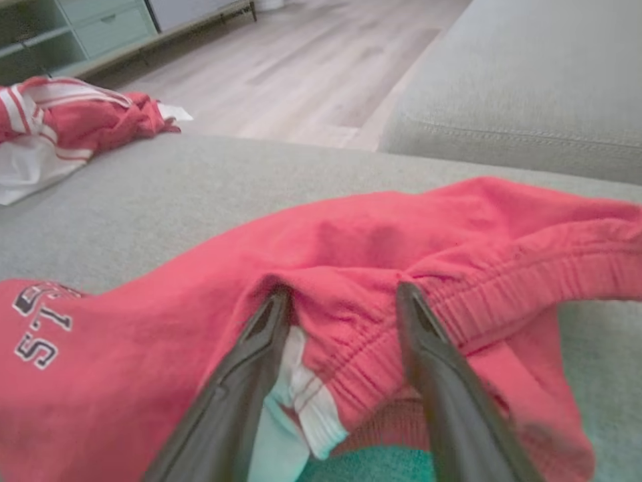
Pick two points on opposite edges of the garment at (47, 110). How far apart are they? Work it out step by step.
Actual span ~ 8.8 cm
Edge pixels: (34, 77), (73, 170)
Apparent span = sqrt((73 - 34)**2 + (170 - 77)**2) = 101 px
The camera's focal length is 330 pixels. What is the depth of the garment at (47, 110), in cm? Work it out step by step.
Depth = focal length * actual span / apparent span = 330 * 8.8 / 101 = 28.8 cm
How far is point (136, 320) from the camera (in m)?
0.107
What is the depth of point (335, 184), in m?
0.242
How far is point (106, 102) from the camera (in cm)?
34.6
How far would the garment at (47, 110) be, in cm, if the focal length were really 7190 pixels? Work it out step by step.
Depth = focal length * actual span / apparent span = 7190 * 8.8 / 101 = 626.5 cm
